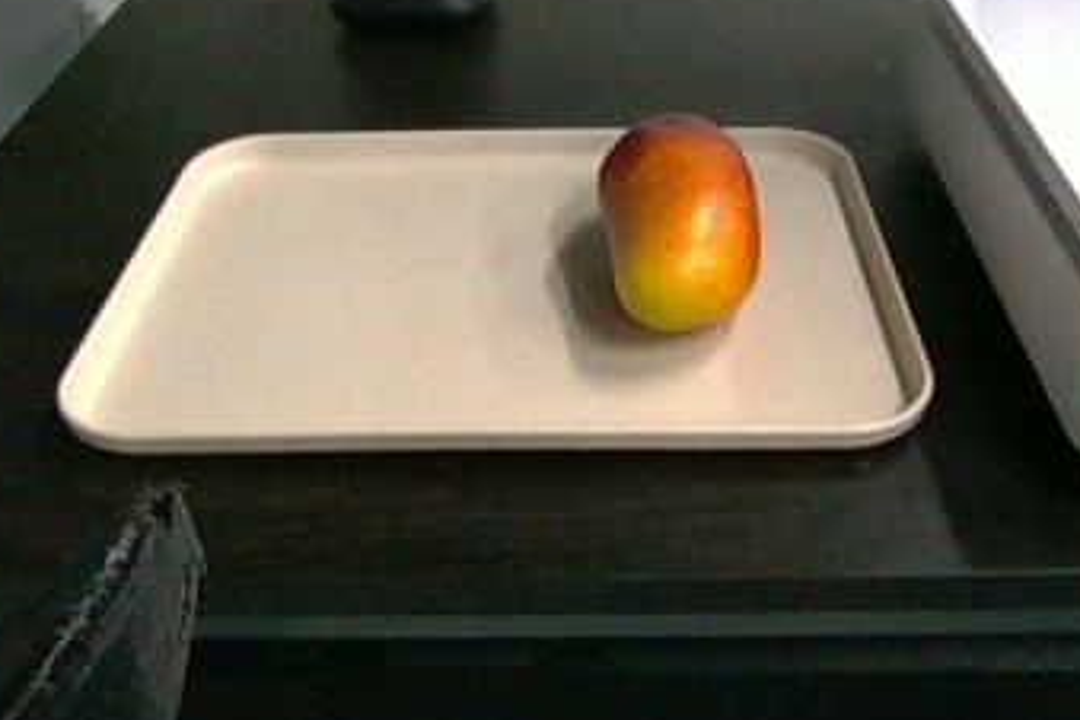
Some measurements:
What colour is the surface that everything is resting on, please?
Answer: Very dark brown, nearly black
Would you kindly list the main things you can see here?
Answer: A mango, a tray and a tabletop
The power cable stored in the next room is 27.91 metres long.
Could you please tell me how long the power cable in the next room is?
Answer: The power cable in the next room is 27.91 metres long.
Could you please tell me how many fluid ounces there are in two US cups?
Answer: There are 16 US fluid ounces in two US cups.
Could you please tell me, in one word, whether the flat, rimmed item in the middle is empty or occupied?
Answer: Occupied
